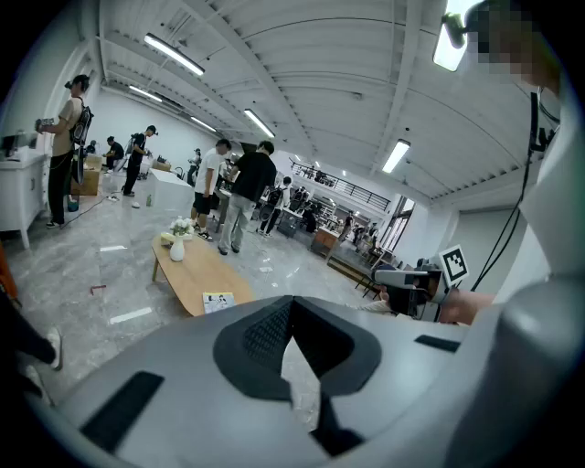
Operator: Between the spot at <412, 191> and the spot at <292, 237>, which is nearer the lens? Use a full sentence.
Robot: Between the spot at <292, 237> and the spot at <412, 191>, the lens is nearest to the spot at <412, 191>.
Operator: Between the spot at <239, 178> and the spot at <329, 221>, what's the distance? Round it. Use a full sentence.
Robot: Taking depth into account, the spot at <239, 178> and the spot at <329, 221> are 11 feet apart.
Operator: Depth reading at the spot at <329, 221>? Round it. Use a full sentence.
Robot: The camera sees the spot at <329, 221> at a depth of 15 feet.
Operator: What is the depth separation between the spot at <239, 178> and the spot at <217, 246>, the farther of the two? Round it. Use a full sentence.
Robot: The difference in camera distance, the spot at <217, 246> minus the spot at <239, 178>, is 1 foot.
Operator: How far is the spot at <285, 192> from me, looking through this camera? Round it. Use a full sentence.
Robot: From the lens, the spot at <285, 192> is about 10 feet away.
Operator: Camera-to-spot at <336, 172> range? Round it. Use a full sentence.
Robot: The estimated depth of the spot at <336, 172> from the camera is 14 feet.
